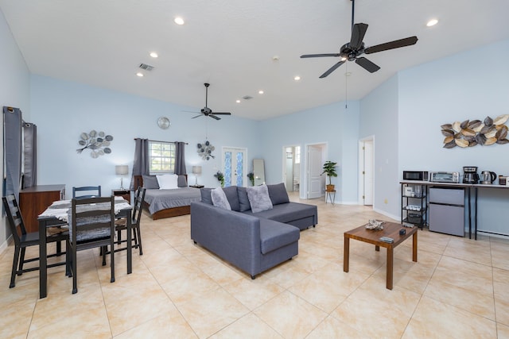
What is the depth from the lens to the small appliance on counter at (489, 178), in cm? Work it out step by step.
Edge pixels: (479, 177), (496, 177)
Real size across the line of sight ≈ 28.1 cm
Size in the image = 496 - 479 = 17 px
Focal length ≈ 220 px
Distance = focal length · real size / size in the image = 220 · 28.1 / 17 = 363.6 cm
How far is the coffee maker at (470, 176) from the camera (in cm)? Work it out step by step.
Edge pixels: (470, 166), (470, 183)
Real size across the line of sight ≈ 30.6 cm
Size in the image = 183 - 166 = 17 px
Distance = focal length · real size / size in the image = 220 · 30.6 / 17 = 396.0 cm
